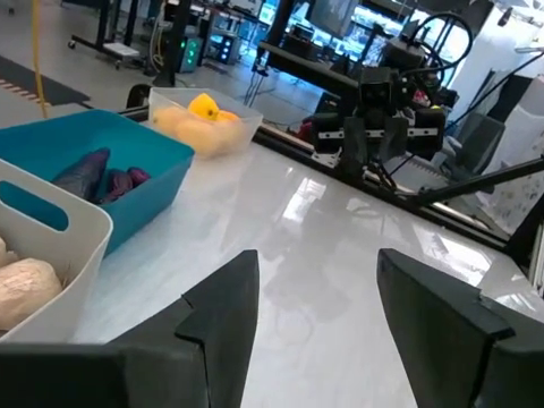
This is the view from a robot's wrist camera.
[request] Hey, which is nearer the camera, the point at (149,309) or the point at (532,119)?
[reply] point at (149,309)
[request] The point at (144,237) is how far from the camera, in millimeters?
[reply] 364
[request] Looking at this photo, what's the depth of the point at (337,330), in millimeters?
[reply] 339
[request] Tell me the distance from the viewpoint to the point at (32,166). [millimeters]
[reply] 378
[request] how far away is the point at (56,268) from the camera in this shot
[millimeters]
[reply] 261
